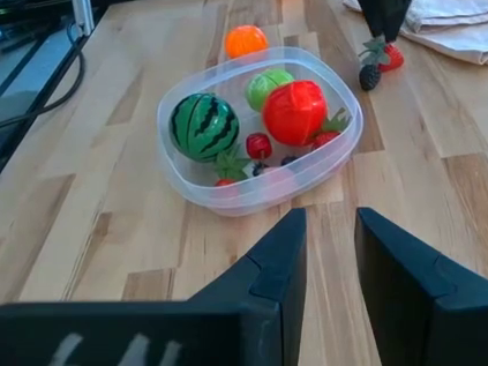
[request] Ignoring left-right and up-down, how far ahead of the fingers along the approach axis is the pale cloth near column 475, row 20? Tell me briefly.
[reply] Approx. 37.6 cm.
[request] Should the TCP slide left or right to align with the striped dark-green melon near column 204, row 122? Tell me briefly.
[reply] My answer: left.
[request] hmm, the small red strawberry near column 393, row 53... left of my hand or right? Tell me briefly.
[reply] The small red strawberry near column 393, row 53? right.
[request] Is the dark berry near column 368, row 72 right of the gripper or left of it? Tell me briefly.
[reply] Hmm, right.
[request] lateral offset of the pale cloth from the end effector's fingertips. Tell me briefly.
[reply] From here, 19.5 cm right.
[request] How far ahead, along the approach direction, is the dark berry near column 368, row 72 from the gripper fingers? Tell me briefly.
[reply] Roughly 29.7 cm ahead of the tips.
